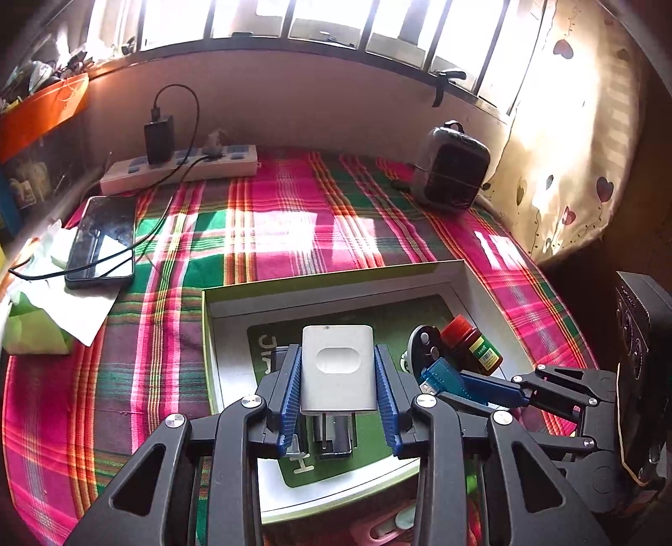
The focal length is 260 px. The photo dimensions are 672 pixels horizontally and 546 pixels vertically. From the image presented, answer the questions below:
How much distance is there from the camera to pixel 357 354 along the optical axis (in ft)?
0.36

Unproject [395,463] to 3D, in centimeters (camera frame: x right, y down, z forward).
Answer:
(4.0, 11.8, 13.8)

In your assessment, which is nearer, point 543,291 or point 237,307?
point 237,307

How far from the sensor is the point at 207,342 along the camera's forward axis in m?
0.14

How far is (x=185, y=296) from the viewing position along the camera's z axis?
188 millimetres

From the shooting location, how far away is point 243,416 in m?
0.07

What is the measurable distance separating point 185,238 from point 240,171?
5.96 inches

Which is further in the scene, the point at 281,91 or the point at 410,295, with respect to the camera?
the point at 281,91

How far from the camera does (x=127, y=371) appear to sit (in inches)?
5.37

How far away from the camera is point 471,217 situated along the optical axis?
423 mm

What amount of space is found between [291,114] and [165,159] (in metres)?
0.24

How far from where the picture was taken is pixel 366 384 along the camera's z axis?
10.2cm

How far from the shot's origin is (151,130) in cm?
24.5

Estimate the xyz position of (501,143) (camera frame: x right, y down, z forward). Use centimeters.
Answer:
(40.0, -34.2, 46.1)

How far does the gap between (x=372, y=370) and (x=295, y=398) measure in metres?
0.04

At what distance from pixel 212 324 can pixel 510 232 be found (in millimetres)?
534

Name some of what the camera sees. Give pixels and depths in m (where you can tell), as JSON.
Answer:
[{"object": "white charger", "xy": [337, 368], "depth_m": 0.105}, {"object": "white power strip", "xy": [227, 169], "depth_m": 0.319}, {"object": "small grey heater", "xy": [456, 168], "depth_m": 0.333}, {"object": "phone", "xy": [103, 240]}]
